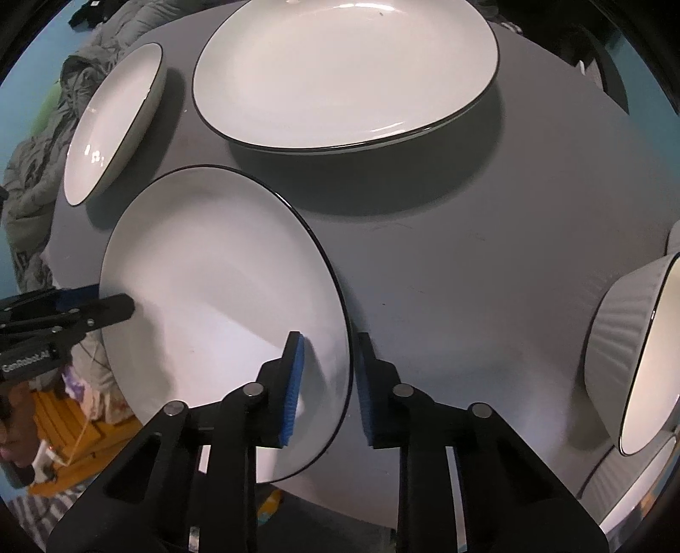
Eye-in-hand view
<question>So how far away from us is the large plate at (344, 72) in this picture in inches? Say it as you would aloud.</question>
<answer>Five inches</answer>
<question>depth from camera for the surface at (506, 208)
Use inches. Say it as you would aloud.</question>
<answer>Four inches</answer>
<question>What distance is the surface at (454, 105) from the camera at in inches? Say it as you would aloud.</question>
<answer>Three inches</answer>
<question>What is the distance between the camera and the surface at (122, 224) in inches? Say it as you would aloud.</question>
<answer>Five inches</answer>
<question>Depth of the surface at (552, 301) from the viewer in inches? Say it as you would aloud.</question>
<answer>Four inches</answer>
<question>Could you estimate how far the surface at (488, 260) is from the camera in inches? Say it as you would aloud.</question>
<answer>Five inches</answer>
